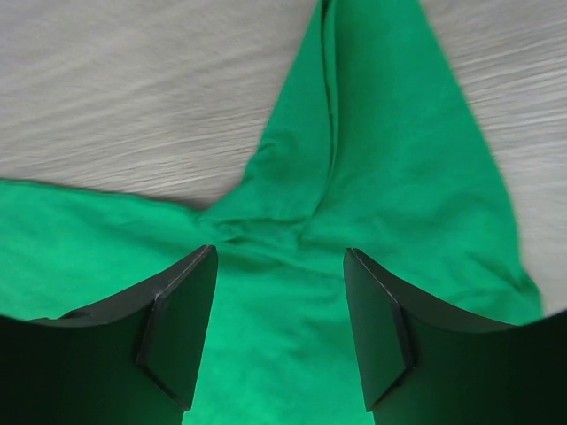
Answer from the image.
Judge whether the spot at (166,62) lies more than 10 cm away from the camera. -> Yep
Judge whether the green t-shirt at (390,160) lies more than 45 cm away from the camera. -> Nope
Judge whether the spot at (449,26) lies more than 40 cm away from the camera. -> Nope
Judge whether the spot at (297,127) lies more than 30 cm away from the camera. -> Nope
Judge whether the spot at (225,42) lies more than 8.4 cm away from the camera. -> Yep
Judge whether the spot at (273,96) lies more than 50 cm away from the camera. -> Nope
